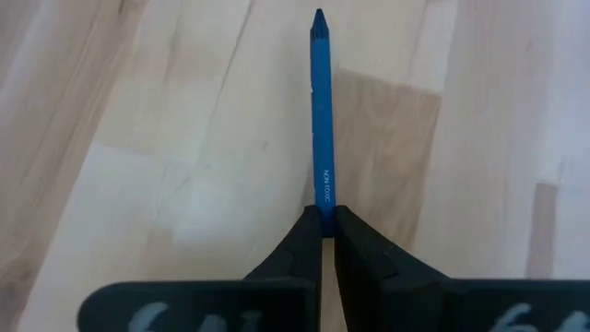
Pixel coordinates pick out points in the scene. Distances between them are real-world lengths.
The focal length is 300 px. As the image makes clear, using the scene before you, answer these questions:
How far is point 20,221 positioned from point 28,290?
1.01 inches

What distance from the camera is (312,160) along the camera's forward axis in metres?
0.12

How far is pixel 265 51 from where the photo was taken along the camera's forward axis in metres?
0.13

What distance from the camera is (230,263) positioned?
0.368ft

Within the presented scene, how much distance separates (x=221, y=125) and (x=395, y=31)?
0.09 metres

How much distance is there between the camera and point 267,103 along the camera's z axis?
123 mm

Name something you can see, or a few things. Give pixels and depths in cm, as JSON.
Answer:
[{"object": "blue crayon", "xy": [321, 110], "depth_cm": 11.3}]

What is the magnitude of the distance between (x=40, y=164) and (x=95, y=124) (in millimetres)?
26

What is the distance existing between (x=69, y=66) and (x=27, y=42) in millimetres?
22

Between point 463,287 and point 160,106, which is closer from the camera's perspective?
point 463,287

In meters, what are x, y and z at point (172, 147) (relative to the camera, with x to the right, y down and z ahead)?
(-0.050, -0.009, 0.119)

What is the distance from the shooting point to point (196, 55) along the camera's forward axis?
0.13m

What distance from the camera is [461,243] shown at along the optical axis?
11.5cm

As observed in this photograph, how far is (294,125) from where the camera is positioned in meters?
0.12

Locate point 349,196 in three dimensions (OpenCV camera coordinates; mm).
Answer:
(20, 11, 117)

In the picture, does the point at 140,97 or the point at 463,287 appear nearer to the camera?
the point at 463,287

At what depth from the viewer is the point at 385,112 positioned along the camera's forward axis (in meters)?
0.12
